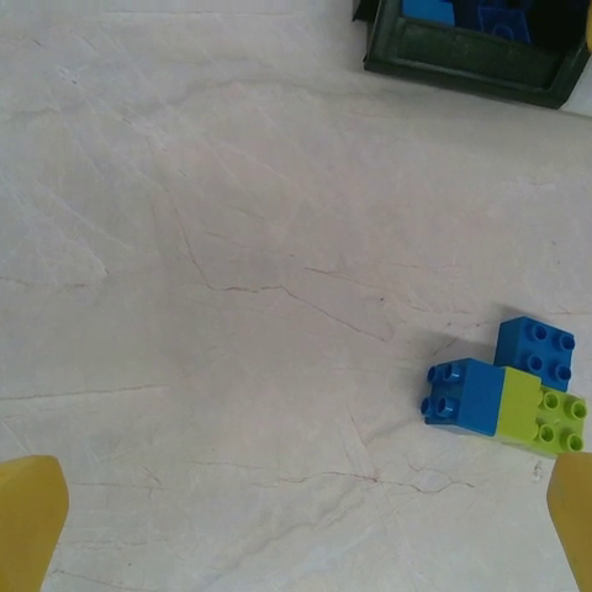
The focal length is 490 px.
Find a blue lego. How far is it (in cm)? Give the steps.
Location: (505, 24)
Edges: (479, 21), (527, 27)
Span in the image = √((527 − 479)² + (27 − 21)²) = 48 px
Physical span ≈ 2.9 cm
Distance = focal length × physical span ÷ span in the image = 490 × 2.9 ÷ 48 = 29.6 cm
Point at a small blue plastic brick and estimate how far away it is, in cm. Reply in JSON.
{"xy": [529, 345], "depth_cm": 24.4}
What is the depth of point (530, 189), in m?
0.291
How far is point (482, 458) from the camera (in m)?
0.244
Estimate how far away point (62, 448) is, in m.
0.204
